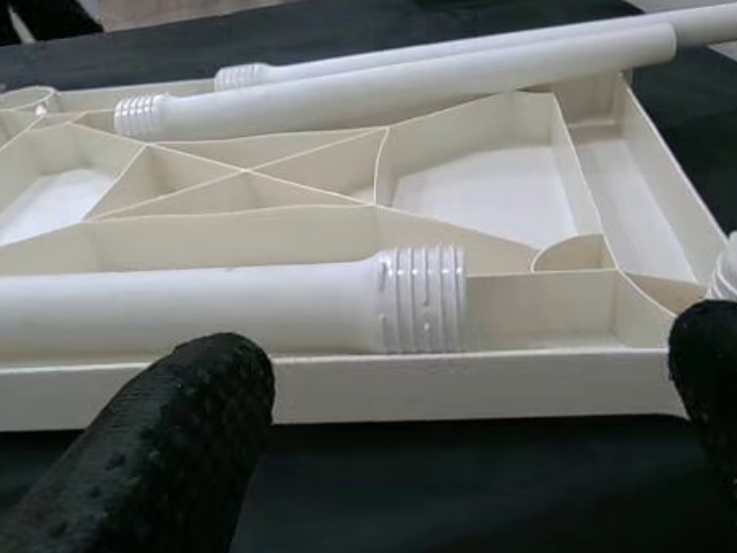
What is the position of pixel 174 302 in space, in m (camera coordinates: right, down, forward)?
(-0.073, 0.010, 0.258)

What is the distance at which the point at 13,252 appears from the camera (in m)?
0.344

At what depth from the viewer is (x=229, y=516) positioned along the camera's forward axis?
0.275 ft

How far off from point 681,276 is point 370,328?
0.499 feet

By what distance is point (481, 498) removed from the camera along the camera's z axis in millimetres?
218

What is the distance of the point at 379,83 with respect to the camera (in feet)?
1.411

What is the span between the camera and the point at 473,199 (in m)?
0.369

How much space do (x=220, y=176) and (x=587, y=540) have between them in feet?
0.953

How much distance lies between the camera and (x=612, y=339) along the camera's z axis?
264 mm

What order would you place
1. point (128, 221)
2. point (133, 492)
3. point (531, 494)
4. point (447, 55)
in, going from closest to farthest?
point (133, 492) < point (531, 494) < point (128, 221) < point (447, 55)

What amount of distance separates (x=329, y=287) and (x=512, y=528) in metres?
0.105

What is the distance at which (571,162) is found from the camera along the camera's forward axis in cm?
35.2

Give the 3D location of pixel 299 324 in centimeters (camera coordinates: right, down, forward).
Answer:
(-2.5, 1.8, 24.7)

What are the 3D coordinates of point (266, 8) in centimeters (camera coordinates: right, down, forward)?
(-12.7, -33.8, 85.7)

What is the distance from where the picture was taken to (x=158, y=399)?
0.249 feet

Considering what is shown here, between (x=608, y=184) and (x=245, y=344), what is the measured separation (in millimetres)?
326

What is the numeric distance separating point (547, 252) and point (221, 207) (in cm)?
18.5

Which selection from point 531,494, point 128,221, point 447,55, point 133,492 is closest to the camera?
point 133,492

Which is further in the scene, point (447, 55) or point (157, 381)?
point (447, 55)

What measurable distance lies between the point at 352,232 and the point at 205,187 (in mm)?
93

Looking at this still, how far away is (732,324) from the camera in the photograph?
8.2cm

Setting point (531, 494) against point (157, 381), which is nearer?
point (157, 381)

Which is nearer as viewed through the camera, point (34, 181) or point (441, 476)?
point (441, 476)
